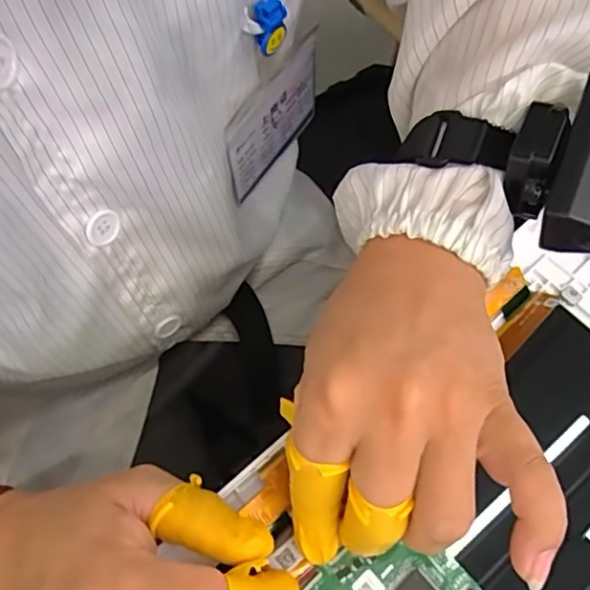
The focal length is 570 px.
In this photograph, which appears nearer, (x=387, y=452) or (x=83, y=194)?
(x=387, y=452)

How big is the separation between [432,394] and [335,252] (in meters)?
0.361

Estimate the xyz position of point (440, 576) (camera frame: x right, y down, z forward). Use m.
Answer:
(0.061, 0.118, 0.238)

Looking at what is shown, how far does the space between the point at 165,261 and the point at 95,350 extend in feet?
0.224

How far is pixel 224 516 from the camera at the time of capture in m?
0.220

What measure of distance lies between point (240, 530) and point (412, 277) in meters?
0.117

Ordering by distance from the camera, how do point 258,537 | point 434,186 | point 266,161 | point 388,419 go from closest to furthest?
1. point 388,419
2. point 258,537
3. point 434,186
4. point 266,161

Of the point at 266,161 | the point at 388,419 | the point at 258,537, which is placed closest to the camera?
the point at 388,419

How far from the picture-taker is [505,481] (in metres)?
0.191

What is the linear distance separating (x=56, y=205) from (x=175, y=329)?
13.2cm

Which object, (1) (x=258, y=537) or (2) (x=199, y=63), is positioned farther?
(2) (x=199, y=63)

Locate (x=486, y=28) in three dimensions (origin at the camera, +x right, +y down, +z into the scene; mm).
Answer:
(87, -121, 259)

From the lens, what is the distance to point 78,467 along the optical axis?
1.351 feet

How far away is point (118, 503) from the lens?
0.221m

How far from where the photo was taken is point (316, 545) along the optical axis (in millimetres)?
225

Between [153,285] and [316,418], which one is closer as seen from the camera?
[316,418]

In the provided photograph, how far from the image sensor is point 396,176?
0.800ft

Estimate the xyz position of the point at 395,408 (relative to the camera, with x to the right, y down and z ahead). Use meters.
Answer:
(0.034, 0.038, 0.191)

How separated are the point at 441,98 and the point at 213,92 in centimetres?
12.0

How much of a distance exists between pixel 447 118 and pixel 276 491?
0.594 feet

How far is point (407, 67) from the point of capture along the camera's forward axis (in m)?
0.281

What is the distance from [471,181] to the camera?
23.7 centimetres

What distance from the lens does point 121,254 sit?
0.312 m
